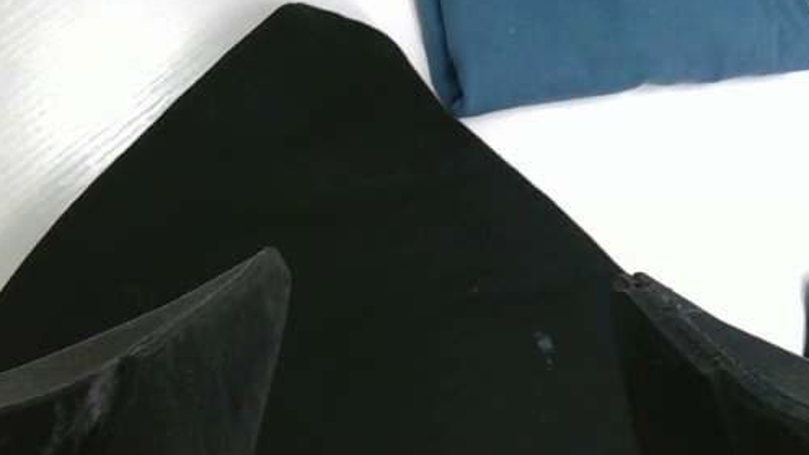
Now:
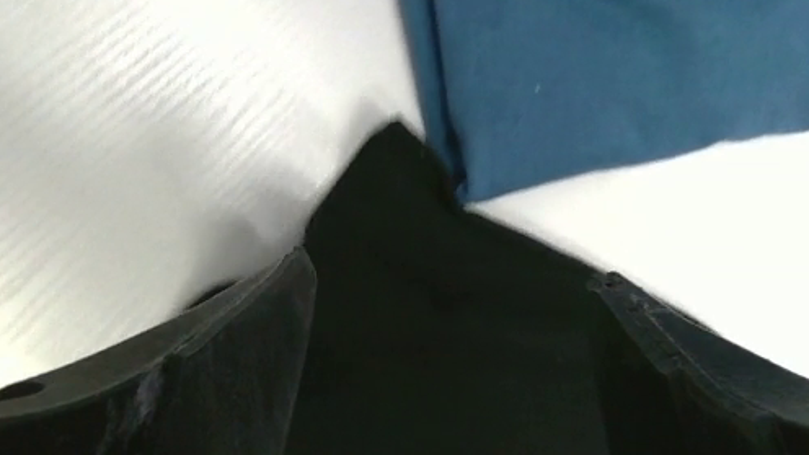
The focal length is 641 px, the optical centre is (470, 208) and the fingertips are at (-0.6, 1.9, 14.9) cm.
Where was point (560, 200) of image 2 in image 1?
[529, 125]
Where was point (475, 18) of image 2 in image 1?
out of view
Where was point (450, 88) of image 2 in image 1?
[449, 29]
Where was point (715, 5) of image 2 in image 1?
out of view
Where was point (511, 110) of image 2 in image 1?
[493, 45]
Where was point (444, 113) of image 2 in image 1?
[444, 48]
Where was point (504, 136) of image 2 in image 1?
[489, 64]
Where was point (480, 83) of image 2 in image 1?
[470, 26]
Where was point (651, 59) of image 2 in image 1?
[593, 13]
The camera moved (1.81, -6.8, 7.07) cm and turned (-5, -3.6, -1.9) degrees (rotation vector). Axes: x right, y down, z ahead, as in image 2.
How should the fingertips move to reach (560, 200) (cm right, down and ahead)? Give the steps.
Same point in image 1: (529, 125)
Lens distortion: small
Without the rotation = (529, 125) rotated by (5, 3.6, 1.9) degrees = (575, 69)
Parallax in y = 69 - 200 = -131 px
Pixels from centre = 69 - 208 = -139 px
Depth = (focal length × move down - pixels from centre × move ahead) / parallax = (641 × (-6.8) - (-139) × 7.07) / (-131) = (-4358.8 - (-982.73)) / (-131) = -3376.07 / (-131) = 25.8 cm
Right of the camera = (x - centre x) × depth / focal length = (560 - 470) × 25.8 / 641 = 3.6 cm
Down from the camera = (y - centre y) × depth / focal length = (200 - 208) × 25.8 / 641 = -0.3 cm
Offset = (right, down, depth) - fingertips = (3.6, -0.3, 25.8) - (-0.6, 1.9, 14.9) = (4.2, -2.2, 10.9) cm
Between the fingers? no
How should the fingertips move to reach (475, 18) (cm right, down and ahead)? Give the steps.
Same point in image 1: out of view, so can't triangulate
Depth by eye ≈ 21.7 cm
Right of the camera = (x - centre x) × depth / focal length = (475 - 470) × 21.7 / 641 = 0.2 cm
Down from the camera = (y - centre y) × depth / focal length = (18 - 208) × 21.7 / 641 = -6.4 cm
Offset = (right, down, depth) - fingertips = (0.2, -6.4, 21.7) - (-0.6, 1.9, 14.9) = (0.8, -8.3, 6.8) cm
Between the fingers? no
